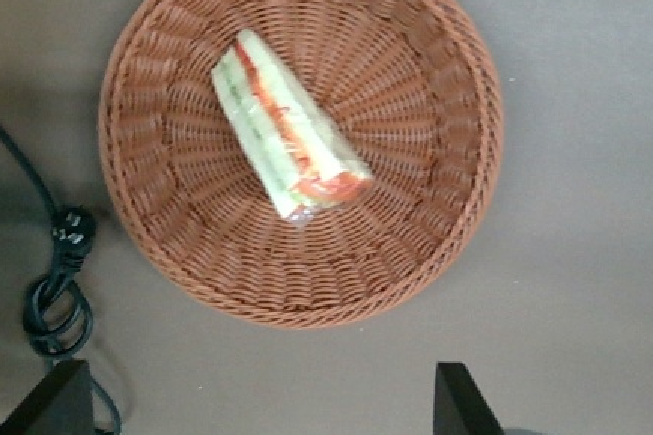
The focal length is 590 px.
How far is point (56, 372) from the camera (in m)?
0.14
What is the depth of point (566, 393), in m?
0.54
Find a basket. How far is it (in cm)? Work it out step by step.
Position in the image: (372, 33)
Edge pixels: (100, 128), (500, 128)
Size in pixels = 500 - 100 = 400 px
Actual size ≈ 29.3 cm
Distance = focal length * actual size / size in pixels = 590 * 29.3 / 400 = 43.2 cm
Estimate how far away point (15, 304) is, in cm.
52.4
